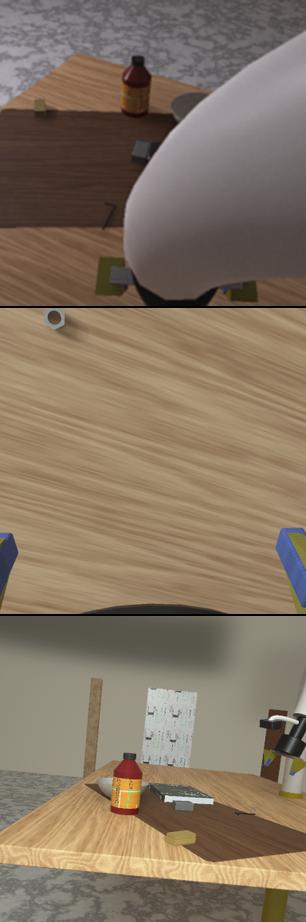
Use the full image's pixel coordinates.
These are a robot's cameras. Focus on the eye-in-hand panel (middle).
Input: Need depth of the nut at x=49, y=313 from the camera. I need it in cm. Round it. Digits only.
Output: 21
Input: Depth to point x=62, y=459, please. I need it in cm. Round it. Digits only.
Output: 24
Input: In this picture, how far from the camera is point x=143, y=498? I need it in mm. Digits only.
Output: 255
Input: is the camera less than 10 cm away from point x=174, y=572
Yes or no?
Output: no
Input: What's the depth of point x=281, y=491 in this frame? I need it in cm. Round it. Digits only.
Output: 27
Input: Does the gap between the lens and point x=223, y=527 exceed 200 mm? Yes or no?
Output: yes
